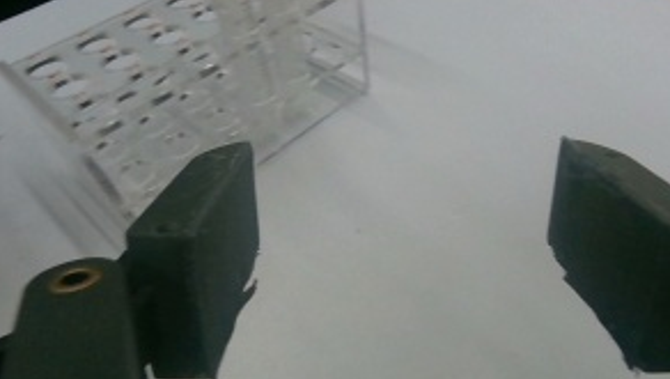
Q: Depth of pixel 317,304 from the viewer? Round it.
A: Around 21 centimeters.
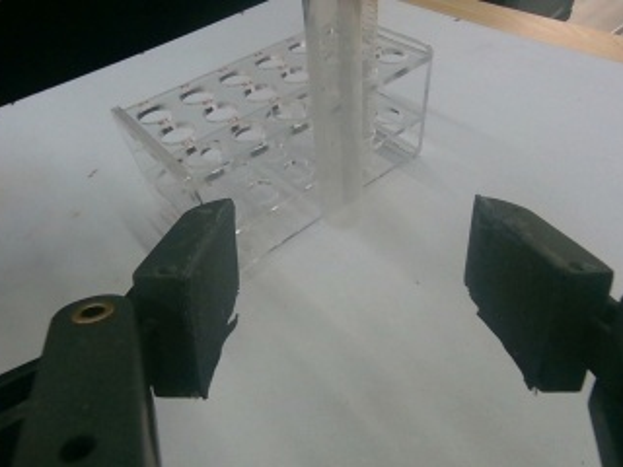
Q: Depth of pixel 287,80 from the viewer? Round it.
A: Around 23 centimeters.
